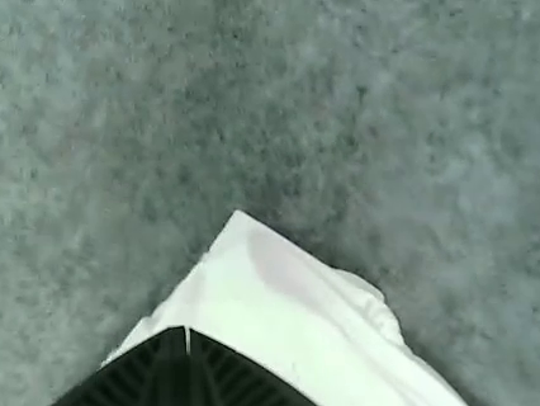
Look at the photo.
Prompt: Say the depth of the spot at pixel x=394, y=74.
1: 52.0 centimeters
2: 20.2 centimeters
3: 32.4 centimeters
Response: 2: 20.2 centimeters

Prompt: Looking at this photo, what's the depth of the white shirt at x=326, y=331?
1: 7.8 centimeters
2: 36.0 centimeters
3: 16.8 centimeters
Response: 3: 16.8 centimeters

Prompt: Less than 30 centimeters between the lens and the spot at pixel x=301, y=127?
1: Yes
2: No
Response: 1: Yes

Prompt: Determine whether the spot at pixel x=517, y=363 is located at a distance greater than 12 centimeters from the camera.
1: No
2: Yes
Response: 2: Yes

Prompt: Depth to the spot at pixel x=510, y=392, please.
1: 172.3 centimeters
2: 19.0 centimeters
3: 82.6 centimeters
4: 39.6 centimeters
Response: 2: 19.0 centimeters

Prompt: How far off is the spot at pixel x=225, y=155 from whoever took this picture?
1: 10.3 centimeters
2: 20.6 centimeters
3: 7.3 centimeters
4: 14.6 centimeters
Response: 2: 20.6 centimeters

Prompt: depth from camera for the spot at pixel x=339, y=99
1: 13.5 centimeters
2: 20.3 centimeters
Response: 2: 20.3 centimeters

